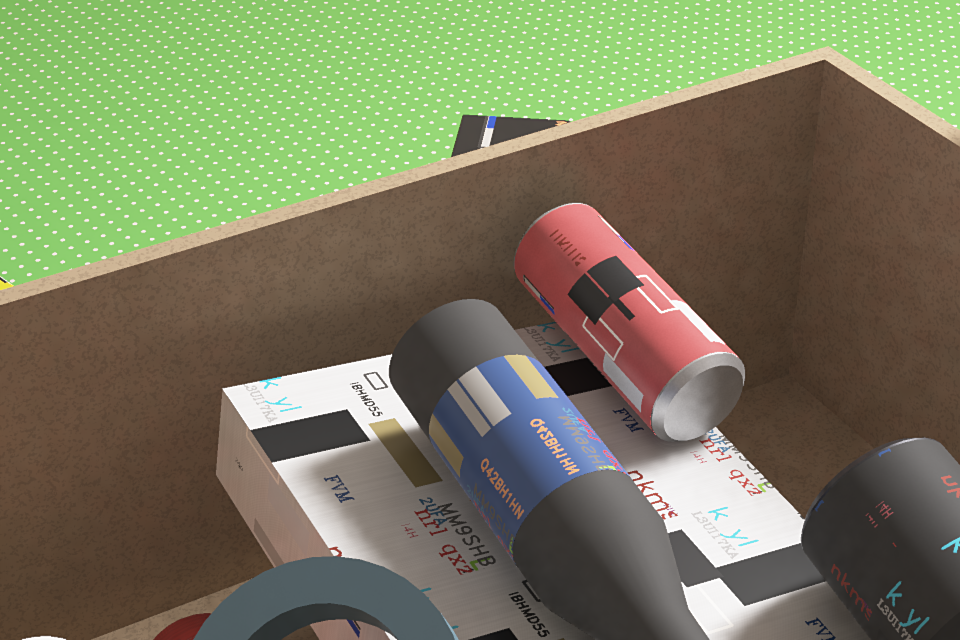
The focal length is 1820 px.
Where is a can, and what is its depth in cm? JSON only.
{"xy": [629, 323], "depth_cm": 85.7}
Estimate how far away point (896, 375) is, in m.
1.02
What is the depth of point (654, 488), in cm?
83.4
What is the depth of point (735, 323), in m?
1.07
